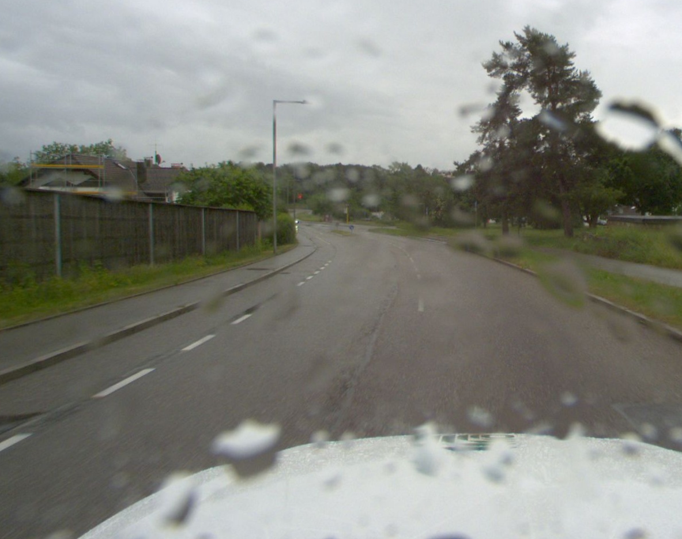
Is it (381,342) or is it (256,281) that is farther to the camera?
(256,281)

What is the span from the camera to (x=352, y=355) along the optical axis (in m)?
7.03

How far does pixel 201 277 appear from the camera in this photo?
1790 centimetres

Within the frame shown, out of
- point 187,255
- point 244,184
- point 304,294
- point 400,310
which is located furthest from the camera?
point 244,184

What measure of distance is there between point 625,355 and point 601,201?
96.4 feet

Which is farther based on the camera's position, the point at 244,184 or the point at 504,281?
the point at 244,184

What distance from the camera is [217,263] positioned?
23536 millimetres

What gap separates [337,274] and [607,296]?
10.6 meters

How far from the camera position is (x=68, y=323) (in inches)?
400

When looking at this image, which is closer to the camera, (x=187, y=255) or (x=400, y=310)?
(x=400, y=310)

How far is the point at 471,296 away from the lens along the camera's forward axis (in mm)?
11648

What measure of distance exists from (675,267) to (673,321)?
33.0ft

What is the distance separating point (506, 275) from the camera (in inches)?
615

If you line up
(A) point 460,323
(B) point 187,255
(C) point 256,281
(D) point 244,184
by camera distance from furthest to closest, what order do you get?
1. (D) point 244,184
2. (B) point 187,255
3. (C) point 256,281
4. (A) point 460,323

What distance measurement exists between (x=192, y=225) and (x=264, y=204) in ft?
46.7

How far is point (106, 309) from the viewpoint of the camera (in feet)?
38.4

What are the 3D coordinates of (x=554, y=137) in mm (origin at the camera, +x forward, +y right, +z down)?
(34502, 14227, -8597)

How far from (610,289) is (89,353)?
8768 mm

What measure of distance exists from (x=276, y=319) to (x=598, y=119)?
113 ft

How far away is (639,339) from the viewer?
6704 millimetres

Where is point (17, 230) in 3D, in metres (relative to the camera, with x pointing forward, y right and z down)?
(13.13, -6.37, -0.87)

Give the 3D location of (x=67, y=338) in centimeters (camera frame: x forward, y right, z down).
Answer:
(897, -365, 90)

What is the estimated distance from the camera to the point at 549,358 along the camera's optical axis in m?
6.11
